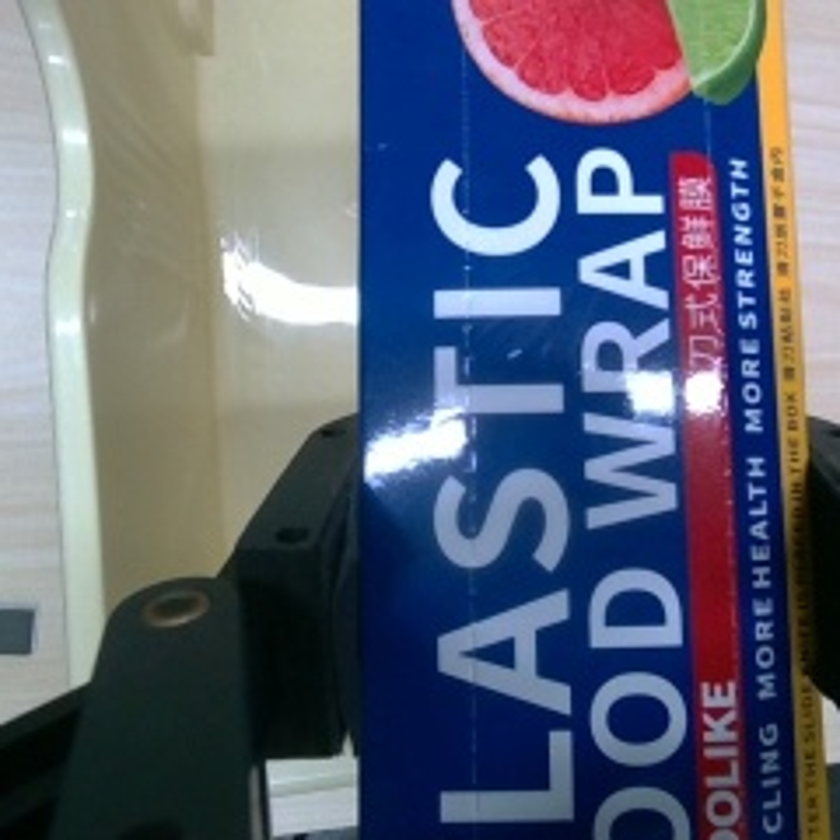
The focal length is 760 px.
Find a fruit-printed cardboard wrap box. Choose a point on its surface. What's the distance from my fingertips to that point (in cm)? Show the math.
Where the fingertips would meet: at (565, 470), depth ≈ 11.4 cm
Fruit-printed cardboard wrap box: at (589, 705), depth ≈ 8.1 cm
Ahead = object depth − fingertip depth = 8.1 − 11.4 = -3.3 cm
Right of the fingertips ≈ 0.0 cm
Down from the fingertips ≈ 2.3 cm
Distance = √(ahead² + right² + down²) = √((-3.3)² + 0.0² + 2.3²) = 4.0 cm
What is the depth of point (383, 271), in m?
0.085
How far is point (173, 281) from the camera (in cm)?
29.5
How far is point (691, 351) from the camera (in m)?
0.086
